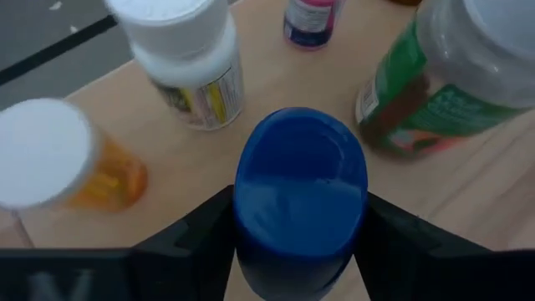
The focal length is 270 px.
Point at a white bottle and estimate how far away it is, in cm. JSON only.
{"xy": [185, 61], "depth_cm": 11.4}
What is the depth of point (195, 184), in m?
0.17
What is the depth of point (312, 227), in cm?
7.5
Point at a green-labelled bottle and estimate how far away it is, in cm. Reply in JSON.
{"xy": [443, 79], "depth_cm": 10.6}
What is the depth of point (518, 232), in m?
0.21
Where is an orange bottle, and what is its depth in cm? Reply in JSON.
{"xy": [63, 163], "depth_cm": 10.3}
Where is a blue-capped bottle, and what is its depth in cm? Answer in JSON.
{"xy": [299, 194], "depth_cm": 7.8}
